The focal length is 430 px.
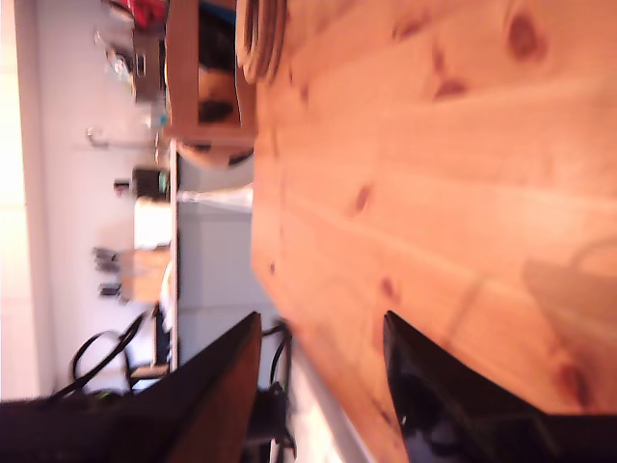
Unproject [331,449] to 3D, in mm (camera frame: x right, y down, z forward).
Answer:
(15, 197, 402)

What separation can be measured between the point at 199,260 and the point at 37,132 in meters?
0.95

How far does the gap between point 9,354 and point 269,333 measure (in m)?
2.04

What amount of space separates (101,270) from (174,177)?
2.426 feet

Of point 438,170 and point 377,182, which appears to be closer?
point 438,170

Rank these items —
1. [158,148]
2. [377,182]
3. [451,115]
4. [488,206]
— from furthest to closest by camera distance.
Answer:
1. [158,148]
2. [377,182]
3. [451,115]
4. [488,206]

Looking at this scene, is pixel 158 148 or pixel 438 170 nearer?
pixel 438 170

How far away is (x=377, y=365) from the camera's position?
13.36 inches

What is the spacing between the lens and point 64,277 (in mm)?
2242

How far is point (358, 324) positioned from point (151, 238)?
204.0 cm

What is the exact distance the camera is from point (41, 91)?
6.605ft

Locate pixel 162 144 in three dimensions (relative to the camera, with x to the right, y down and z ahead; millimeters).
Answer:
(-768, -452, 2205)

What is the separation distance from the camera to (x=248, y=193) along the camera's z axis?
1932 mm

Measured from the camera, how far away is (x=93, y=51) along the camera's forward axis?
202.8 cm

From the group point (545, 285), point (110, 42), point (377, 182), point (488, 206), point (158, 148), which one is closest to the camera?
point (545, 285)

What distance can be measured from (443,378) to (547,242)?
0.405 ft

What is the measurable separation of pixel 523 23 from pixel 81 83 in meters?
2.28

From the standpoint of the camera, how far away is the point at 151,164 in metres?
2.22

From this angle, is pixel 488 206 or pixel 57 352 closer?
pixel 488 206

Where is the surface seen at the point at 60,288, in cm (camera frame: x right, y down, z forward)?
(-130.5, 28.1, 224.8)

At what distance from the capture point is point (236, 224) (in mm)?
2012

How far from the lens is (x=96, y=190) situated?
2.19 m

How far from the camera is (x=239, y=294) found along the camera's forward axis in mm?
2096
